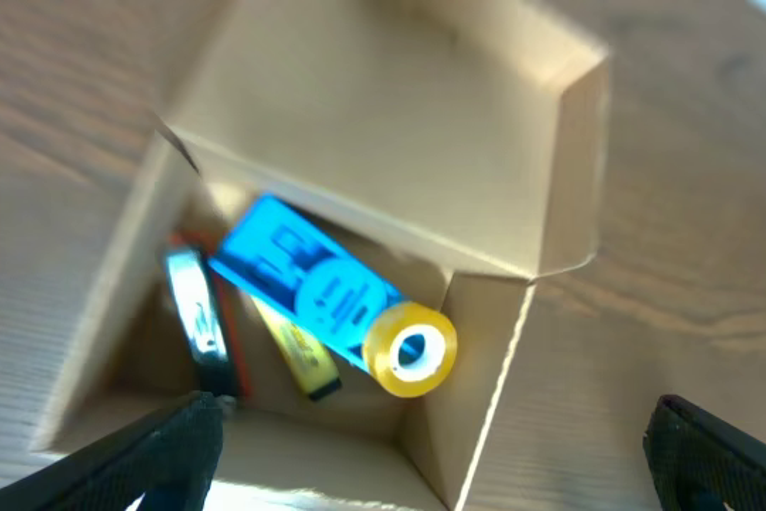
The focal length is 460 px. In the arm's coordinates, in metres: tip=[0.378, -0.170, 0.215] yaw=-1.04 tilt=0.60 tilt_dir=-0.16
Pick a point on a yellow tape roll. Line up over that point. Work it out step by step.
Yellow tape roll: pixel (413, 339)
Going straight down, the gripper lands at: (301, 312)
Offset right in the picture ≈ 0.064 m
Offset up in the picture ≈ -0.018 m
Picture right, in the arm's axes = (cos(yaw), sin(yaw)) = (cos(-1.04), sin(-1.04)) = (0.506, -0.862)
Picture up, in the arm's axes = (-sin(yaw), cos(yaw)) = (0.862, 0.506)
Move = offset right * picture right + offset up * picture up = 0.064 * (0.506, -0.862) + (-0.018) * (0.862, 0.506) = (0.017, -0.064) m
Goal = tip + move = (0.378, -0.170) + (0.017, -0.064) = (0.395, -0.234) m
Length of the move = sqrt(0.017^2 + (-0.064)^2) = 0.066 m
Lined up before the move (within 0.02 m)? 0.066 >= 0.02, so no
